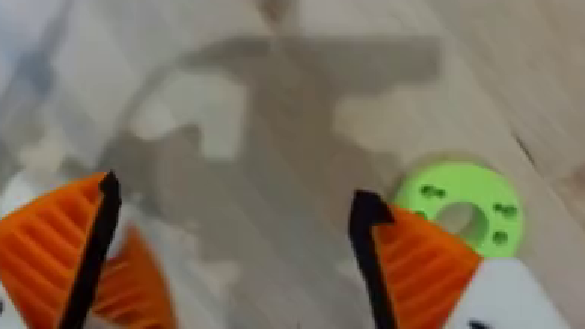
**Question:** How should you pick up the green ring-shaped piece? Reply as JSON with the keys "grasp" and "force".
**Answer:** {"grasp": "close both fingers on opposite outer edges", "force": "gentle"}

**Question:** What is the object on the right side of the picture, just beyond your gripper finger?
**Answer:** It is a flat, round, bright green piece with a hole in the middle and smaller holes around it.

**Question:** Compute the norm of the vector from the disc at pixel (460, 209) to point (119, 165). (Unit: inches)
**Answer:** ~9.5 in

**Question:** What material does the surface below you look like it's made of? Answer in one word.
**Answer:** Wood

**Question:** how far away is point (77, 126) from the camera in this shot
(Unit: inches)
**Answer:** ~14.8 in

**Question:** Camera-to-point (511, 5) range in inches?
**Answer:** ~15.3 in

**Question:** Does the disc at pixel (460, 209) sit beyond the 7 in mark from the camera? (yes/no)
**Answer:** Yes

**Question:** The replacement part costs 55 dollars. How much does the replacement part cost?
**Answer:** The replacement part costs 55 dollars.

